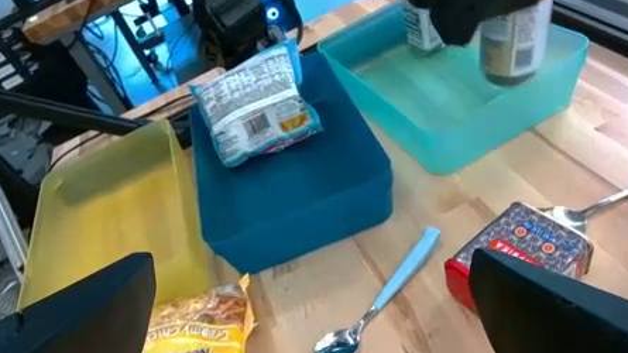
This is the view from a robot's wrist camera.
Query: The blue snack bag at pixel x=261, y=117 width? Report lengths in cm. A rough figure will do. Just the number.
Result: 12
Query: Measure the straight-line distance from the can at pixel x=525, y=235 to the silver spoon handle at pixel x=587, y=212. Report lengths in cm. A rough figure will do. Just the number.
Result: 9
Query: Which is at a greater distance from the camera, the blue snack bag at pixel x=261, y=117 or the can at pixel x=525, y=235?
Result: blue snack bag
